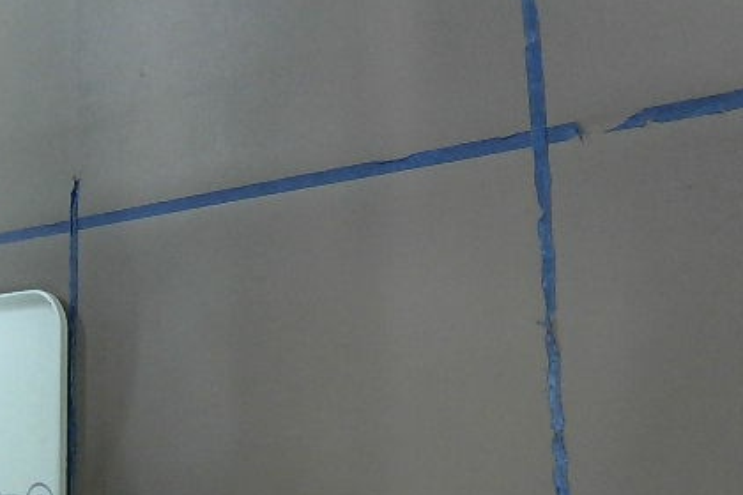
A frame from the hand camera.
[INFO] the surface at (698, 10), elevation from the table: 0.0 cm
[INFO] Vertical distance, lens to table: 44.9 cm
